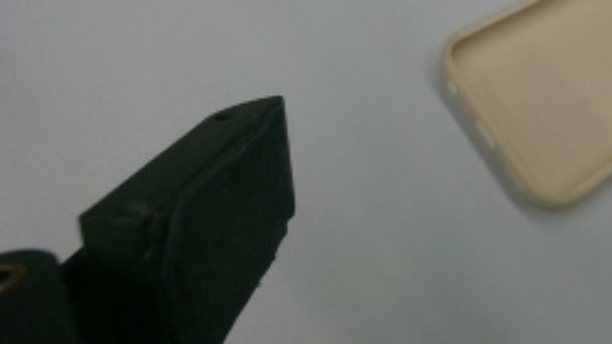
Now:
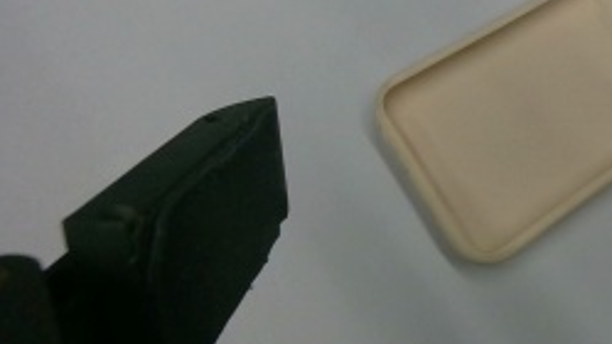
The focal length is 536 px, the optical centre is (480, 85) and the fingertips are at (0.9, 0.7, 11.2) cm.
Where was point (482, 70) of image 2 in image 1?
[541, 30]
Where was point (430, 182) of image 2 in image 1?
[497, 128]
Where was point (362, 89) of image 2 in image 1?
[428, 42]
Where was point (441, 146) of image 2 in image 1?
[505, 96]
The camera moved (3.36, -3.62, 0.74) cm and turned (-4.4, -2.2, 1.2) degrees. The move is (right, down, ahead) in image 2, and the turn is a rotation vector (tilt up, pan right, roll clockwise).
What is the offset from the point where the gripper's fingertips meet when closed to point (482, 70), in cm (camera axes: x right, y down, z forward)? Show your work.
Same point in image 1: (541, 30)
Lens distortion: small
With the camera's turn undone = (541, 30) rotated by (4.4, 2.2, -1.2) degrees = (561, -14)
Disparity in y = -14 − 70 = -84 px
Pixels from centre = -14 − 85 = -99 px
Depth = (focal length × move down − pixels from centre × move ahead) ÷ disparity = (536 × (-3.62) − (-99) × 0.74) ÷ (-84) = (-1940.32 − (-73.26)) ÷ (-84) = -1867.06 ÷ (-84) = 22.2 cm
Right of the camera = (x − centre x) × depth ÷ focal length = (482 − 480) × 22.2 ÷ 536 = 0.1 cm
Down from the camera = (y − centre y) × depth ÷ focal length = (70 − 85) × 22.2 ÷ 536 = -0.6 cm
Offset = (right, down, depth) − fingertips = (0.1, -0.6, 22.2) − (0.9, 0.7, 11.2) = (-0.8, -1.3, 11.0) cm
Between the fingers? no
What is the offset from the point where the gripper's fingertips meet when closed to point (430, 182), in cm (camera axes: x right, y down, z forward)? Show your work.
Same point in image 1: (497, 128)
Lens distortion: small
With the camera's turn undone = (497, 128) rotated by (4.4, 2.2, -1.2) degrees = (518, 86)
Disparity in y = 86 − 182 = -96 px
Pixels from centre = 86 − 85 = 1 px
Depth = (focal length × move down − pixels from centre × move ahead) ÷ disparity = (536 × (-3.62) − 1 × 0.74) ÷ (-96) = (-1940.32 − 0.74) ÷ (-96) = -1941.06 ÷ (-96) = 20.2 cm
Right of the camera = (x − centre x) × depth ÷ focal length = (430 − 480) × 20.2 ÷ 536 = -1.9 cm
Down from the camera = (y − centre y) × depth ÷ focal length = (182 − 85) × 20.2 ÷ 536 = 3.7 cm
Offset = (right, down, depth) − fingertips = (-1.9, 3.7, 20.2) − (0.9, 0.7, 11.2) = (-2.8, 3.0, 9.0) cm
Between the fingers? no
